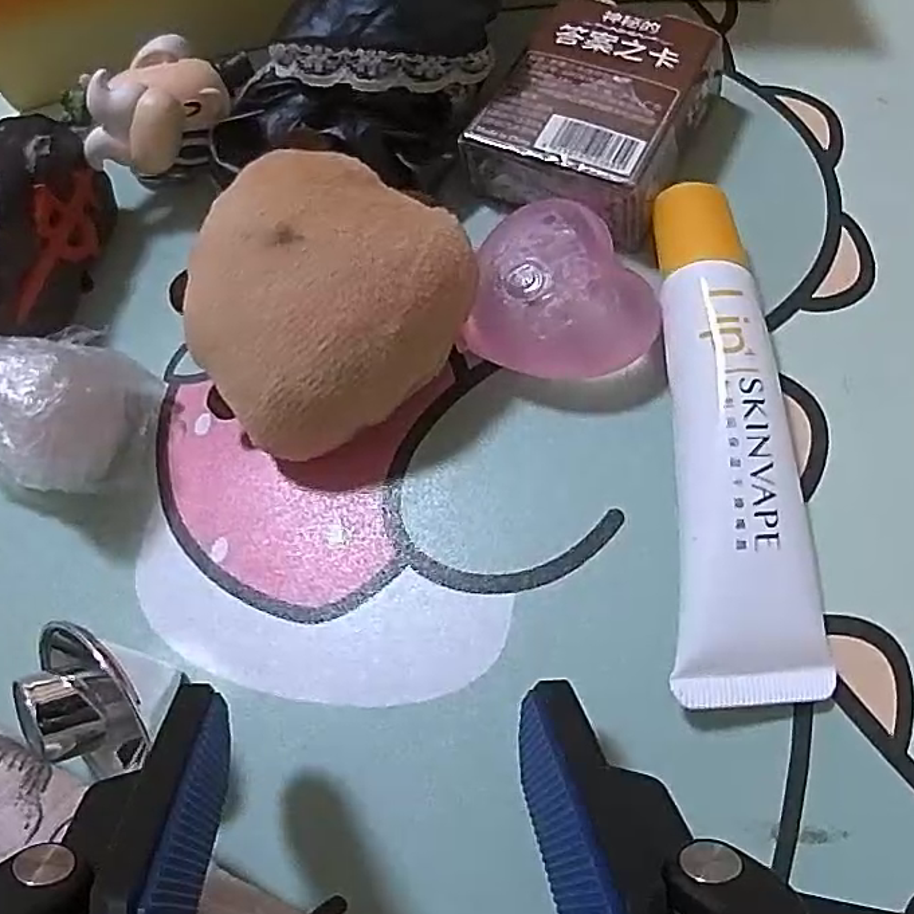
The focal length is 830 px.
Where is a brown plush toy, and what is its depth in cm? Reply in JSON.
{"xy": [330, 293], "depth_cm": 13.2}
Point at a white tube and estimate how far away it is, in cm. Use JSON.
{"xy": [748, 572], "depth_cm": 12.1}
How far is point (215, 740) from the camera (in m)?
0.11
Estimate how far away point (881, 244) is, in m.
0.14
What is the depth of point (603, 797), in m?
0.09
